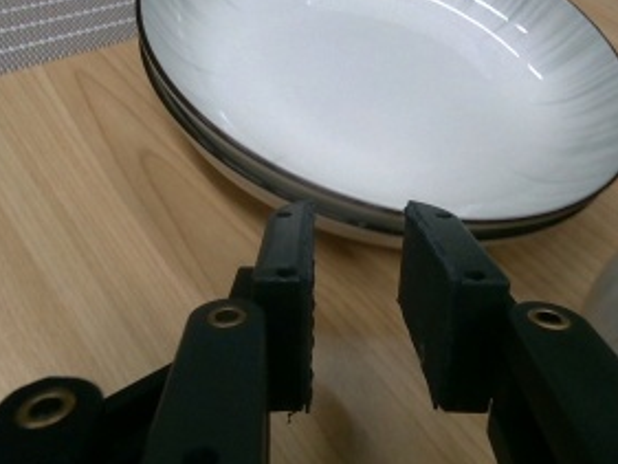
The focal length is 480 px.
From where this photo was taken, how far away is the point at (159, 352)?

13 cm

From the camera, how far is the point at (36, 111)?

17 cm

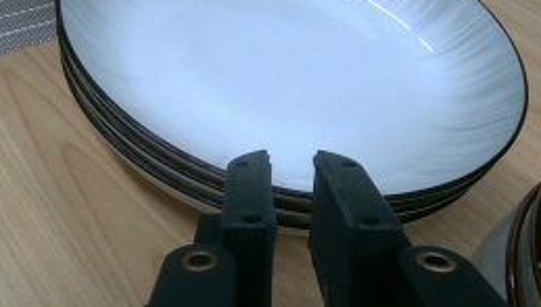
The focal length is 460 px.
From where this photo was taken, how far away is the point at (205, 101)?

19 cm

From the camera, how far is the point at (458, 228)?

19 cm

